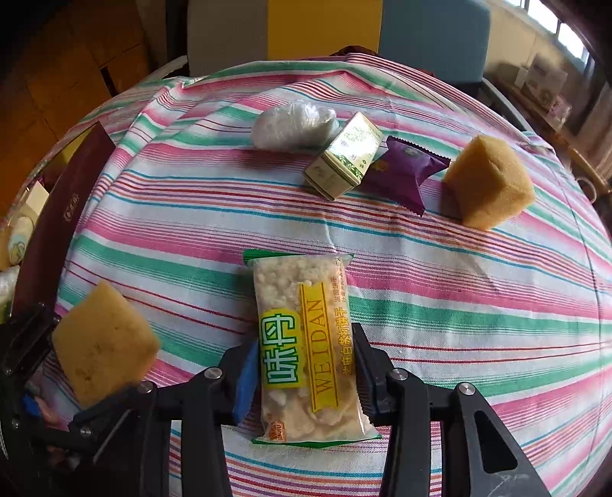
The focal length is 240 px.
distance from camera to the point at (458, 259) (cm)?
I'd say 14.8 cm.
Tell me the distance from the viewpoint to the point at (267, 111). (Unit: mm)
Somewhere near 171 mm.
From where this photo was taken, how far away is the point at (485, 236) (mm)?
Looks like 156 mm.
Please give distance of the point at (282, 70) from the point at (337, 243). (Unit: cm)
I'd say 27.6 cm.
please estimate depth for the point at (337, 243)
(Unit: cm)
15.3 cm.
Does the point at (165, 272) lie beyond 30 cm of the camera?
no
